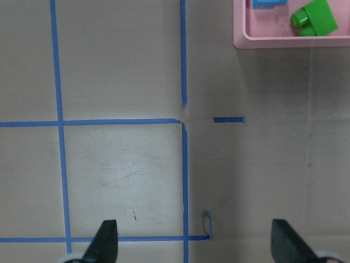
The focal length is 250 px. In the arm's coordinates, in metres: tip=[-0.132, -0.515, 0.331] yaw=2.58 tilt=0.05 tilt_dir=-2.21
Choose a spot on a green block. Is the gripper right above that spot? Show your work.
Green block: pixel (312, 18)
Spot straight below the gripper: (183, 151)
Gap right in the picture: about 0.228 m
Gap up in the picture: about 0.232 m
Picture right, in the arm's axes = (cos(yaw), sin(yaw)) = (cos(2.58), sin(2.58)) = (-0.846, 0.533)
Picture up, in the arm's axes = (-sin(yaw), cos(yaw)) = (-0.533, -0.846)
Move = gap right * picture right + gap up * picture up = 0.228 * (-0.846, 0.533) + 0.232 * (-0.533, -0.846) = (-0.317, -0.075) m
Target = tip + move = (-0.132, -0.515) + (-0.317, -0.075) = (-0.449, -0.590) m
Length of the move = sqrt((-0.317)^2 + (-0.075)^2) = 0.326 m
Lined up (within 0.02 m)? 0.326 >= 0.02, so no
